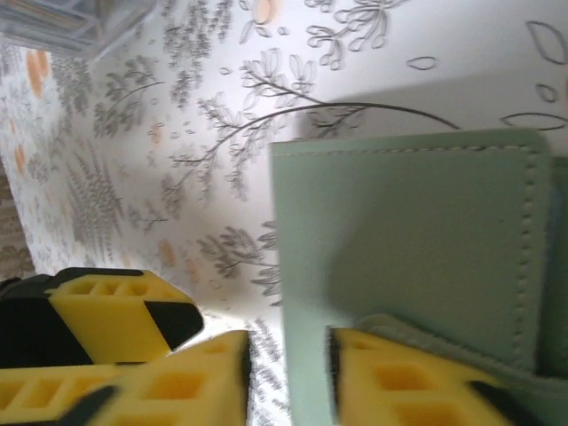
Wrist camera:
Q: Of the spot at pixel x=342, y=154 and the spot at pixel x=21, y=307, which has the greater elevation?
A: It's the spot at pixel x=21, y=307.
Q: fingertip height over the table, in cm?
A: The tips are 3.0 cm up.
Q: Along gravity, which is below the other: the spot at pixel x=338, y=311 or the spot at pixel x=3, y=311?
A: It's the spot at pixel x=338, y=311.
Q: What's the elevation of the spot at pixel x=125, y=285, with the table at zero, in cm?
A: Its height is 3.7 cm.
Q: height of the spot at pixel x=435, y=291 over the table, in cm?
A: Its height is 1.9 cm.
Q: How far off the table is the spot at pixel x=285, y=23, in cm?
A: It's 0.0 cm up.
